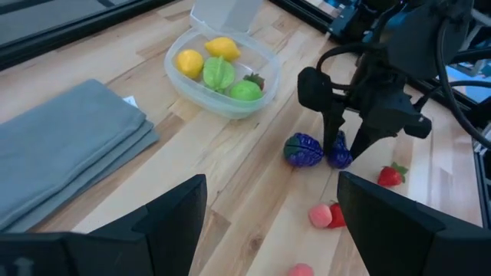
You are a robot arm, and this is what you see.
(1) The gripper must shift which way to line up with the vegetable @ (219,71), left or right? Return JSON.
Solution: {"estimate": "left"}
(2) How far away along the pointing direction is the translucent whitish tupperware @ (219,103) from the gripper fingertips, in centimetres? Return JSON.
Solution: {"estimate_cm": 25.0}
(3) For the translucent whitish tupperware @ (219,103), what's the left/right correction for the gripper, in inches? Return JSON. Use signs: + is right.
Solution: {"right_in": -2.0}
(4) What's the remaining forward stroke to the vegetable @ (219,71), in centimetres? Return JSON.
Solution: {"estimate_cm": 29.2}
